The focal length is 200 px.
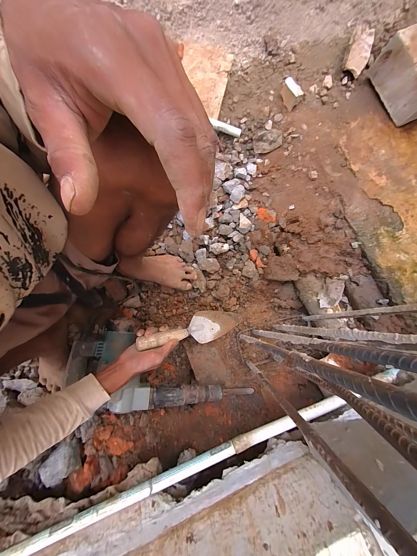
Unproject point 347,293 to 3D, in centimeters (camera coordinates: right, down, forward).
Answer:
(40.4, 4.4, 58.5)

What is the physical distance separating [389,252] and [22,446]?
35.45 inches

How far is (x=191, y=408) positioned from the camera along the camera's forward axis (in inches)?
26.15

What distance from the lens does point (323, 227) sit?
0.60m

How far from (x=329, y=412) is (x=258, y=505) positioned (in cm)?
20.7

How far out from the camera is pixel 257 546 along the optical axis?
0.28m

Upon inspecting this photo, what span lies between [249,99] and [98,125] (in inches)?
28.75

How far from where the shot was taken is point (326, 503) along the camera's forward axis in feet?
0.95

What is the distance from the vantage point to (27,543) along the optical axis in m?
0.37

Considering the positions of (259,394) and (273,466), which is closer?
(273,466)

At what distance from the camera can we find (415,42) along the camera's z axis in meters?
0.52

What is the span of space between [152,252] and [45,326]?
1.070 ft

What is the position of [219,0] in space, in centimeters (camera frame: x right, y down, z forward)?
(3.2, -80.5, 58.6)

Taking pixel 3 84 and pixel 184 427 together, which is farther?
pixel 184 427

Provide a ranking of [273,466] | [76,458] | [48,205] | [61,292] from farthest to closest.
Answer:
[76,458], [61,292], [273,466], [48,205]

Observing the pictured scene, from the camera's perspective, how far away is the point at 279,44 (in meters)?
0.61

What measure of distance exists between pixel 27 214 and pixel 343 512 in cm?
56.7

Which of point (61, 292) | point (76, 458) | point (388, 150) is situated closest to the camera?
point (61, 292)

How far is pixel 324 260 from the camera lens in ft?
1.95

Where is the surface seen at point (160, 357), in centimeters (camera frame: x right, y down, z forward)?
(-10.8, 18.0, 45.4)

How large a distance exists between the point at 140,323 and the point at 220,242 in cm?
34.4

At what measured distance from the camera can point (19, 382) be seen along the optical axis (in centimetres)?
54.2

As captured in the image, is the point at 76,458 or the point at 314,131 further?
the point at 314,131
